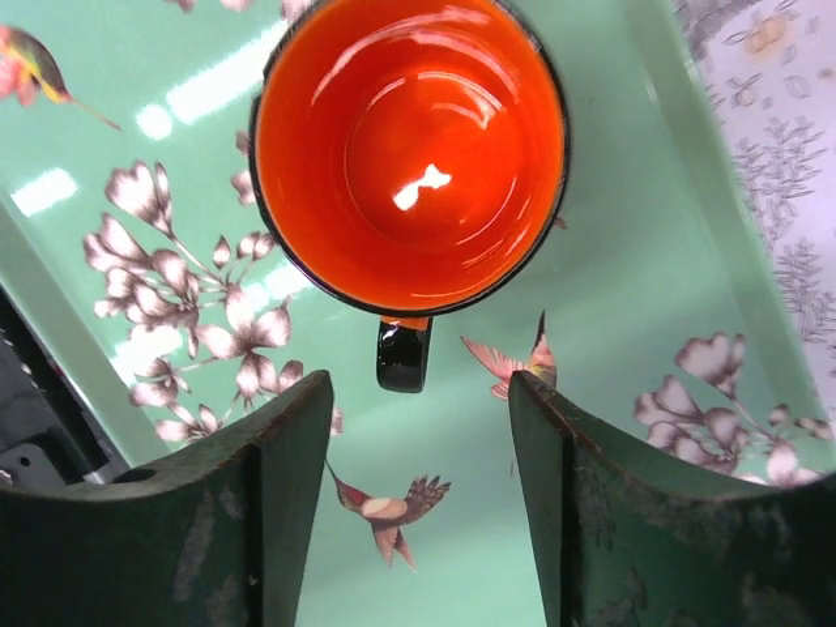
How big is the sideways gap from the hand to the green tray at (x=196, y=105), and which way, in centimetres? 9.7 centimetres left.
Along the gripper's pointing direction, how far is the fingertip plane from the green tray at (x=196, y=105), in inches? 5.2 inches.
